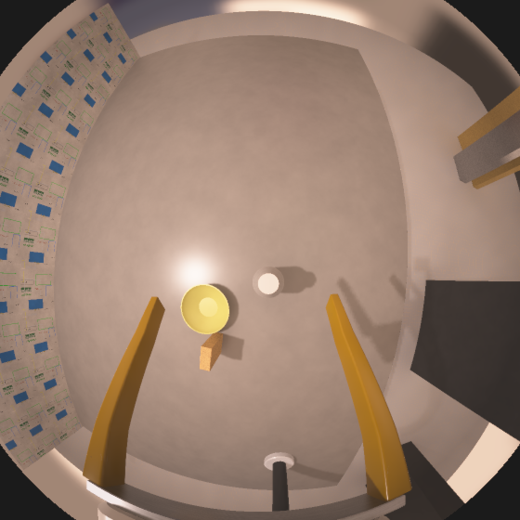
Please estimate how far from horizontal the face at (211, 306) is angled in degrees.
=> 1
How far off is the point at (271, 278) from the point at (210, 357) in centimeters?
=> 18.5
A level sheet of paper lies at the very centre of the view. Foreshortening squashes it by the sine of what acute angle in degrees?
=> 86
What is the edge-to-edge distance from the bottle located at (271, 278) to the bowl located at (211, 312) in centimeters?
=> 6.5
